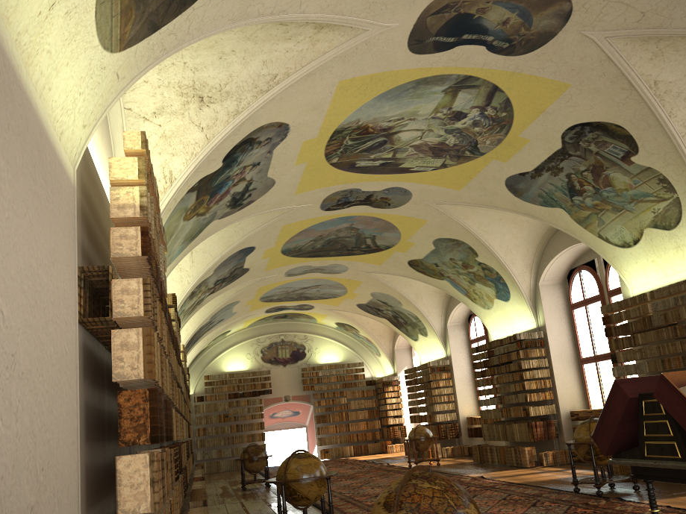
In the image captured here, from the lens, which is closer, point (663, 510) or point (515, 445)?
point (663, 510)

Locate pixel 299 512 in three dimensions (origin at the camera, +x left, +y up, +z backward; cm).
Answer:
(95, -562, -1446)

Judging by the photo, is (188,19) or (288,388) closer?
(188,19)

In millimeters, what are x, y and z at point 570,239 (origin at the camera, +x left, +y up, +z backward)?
(-6284, 472, -18206)

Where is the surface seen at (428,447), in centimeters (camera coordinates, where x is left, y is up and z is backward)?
(-295, -660, -2277)

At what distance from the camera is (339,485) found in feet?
63.2

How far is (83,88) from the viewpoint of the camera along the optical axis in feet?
17.5

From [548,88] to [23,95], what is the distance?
989 centimetres

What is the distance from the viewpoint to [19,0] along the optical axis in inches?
151

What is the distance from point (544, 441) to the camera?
65.2 ft

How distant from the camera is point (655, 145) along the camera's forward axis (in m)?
12.4

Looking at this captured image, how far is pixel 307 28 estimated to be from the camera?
29.5ft

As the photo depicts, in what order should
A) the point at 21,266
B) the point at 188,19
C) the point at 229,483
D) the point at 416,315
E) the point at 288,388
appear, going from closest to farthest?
the point at 21,266 < the point at 188,19 < the point at 229,483 < the point at 416,315 < the point at 288,388

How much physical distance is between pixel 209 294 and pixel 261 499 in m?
6.62

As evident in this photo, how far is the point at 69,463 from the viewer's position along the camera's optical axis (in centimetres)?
480

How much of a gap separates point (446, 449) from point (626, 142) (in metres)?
16.3

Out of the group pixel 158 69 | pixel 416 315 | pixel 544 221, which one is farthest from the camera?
pixel 416 315

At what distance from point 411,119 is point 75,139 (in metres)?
8.57

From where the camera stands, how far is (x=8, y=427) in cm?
334

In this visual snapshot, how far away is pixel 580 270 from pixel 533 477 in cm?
635

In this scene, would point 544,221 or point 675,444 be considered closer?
point 675,444

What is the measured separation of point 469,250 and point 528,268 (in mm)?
1869

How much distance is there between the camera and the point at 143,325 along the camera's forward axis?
6522 mm
